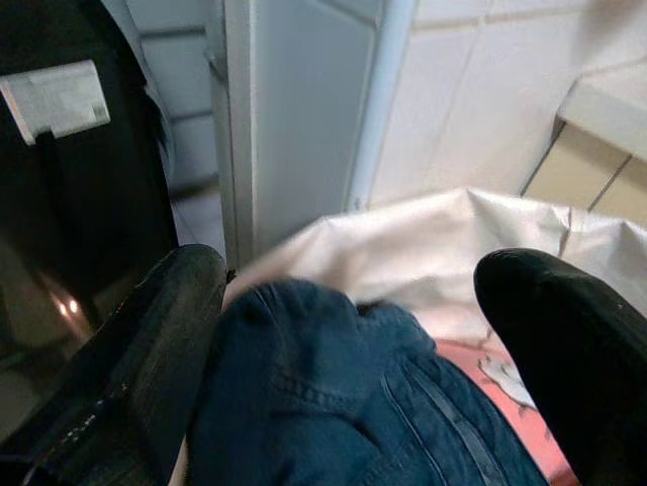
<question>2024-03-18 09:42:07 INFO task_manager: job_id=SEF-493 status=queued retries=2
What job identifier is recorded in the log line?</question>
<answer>The job identifier recorded in the log line is SEF-493.</answer>
<question>Is the point at (163, 171) nearer to the camera than the jeans at (335, 404), or the other way round? Answer in JSON.</question>
<answer>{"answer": "jeans at (335, 404)"}</answer>
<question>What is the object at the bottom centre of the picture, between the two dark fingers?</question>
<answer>It is a folded or crumpled blue denim garment.</answer>
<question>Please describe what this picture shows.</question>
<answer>The picture shows two dark gripper fingers above a light-coloured fabric container holding clothing, in a room with tiled walls.</answer>
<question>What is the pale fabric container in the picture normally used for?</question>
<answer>Holding laundry or other household items.</answer>
<question>What's the as-the-crow-flies distance from the point at (379, 448) to the jeans at (335, 404) in centimeters? Answer in JSON.</question>
<answer>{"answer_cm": 3.8}</answer>
<question>does the camera sit more than 9.5 cm from the point at (379, 448)
Answer in JSON.</question>
<answer>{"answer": true}</answer>
<question>is the point at (494, 312) behind the point at (310, 409) depth-wise
Answer in JSON.</question>
<answer>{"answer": false}</answer>
